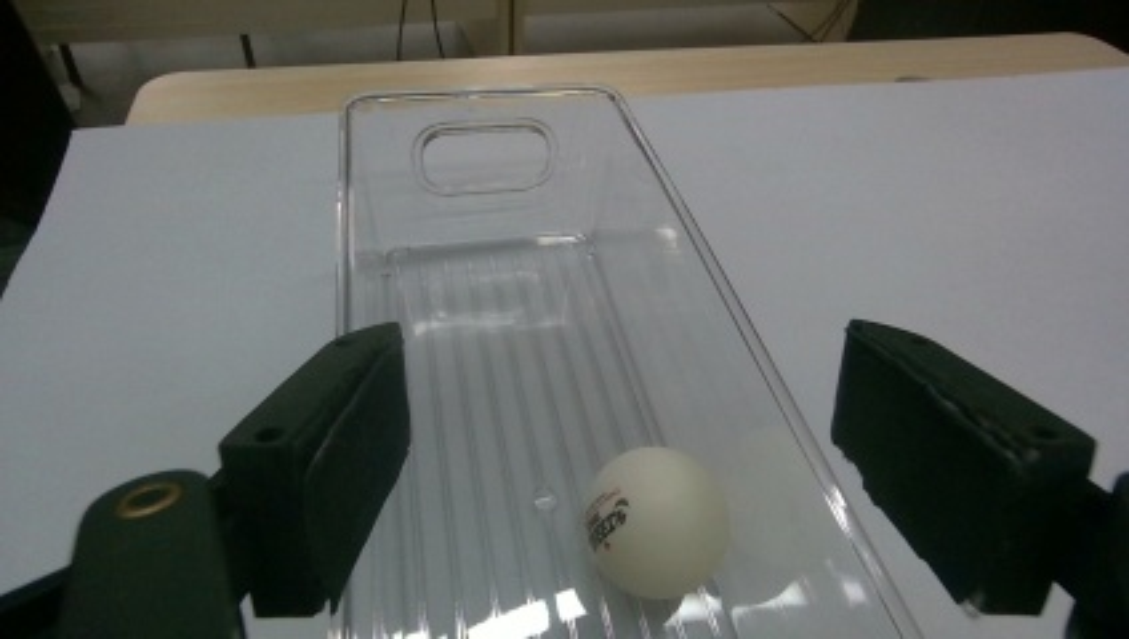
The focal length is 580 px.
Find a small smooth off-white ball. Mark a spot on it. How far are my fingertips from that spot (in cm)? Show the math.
Where the fingertips would meet: at (613, 358), depth ≈ 11.4 cm
Small smooth off-white ball: at (656, 515), depth ≈ 14.7 cm
Ahead = object depth − fingertip depth = 14.7 − 11.4 = 3.3 cm
Right of the fingertips ≈ 1.4 cm
Down from the fingertips ≈ 4.2 cm
Straight-line distance = √(ahead² + right² + down²) = √(3.3² + 1.4² + 4.2²) = 5.5 cm
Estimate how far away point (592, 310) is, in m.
0.243
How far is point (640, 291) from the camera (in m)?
0.251
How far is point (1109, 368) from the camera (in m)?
0.245
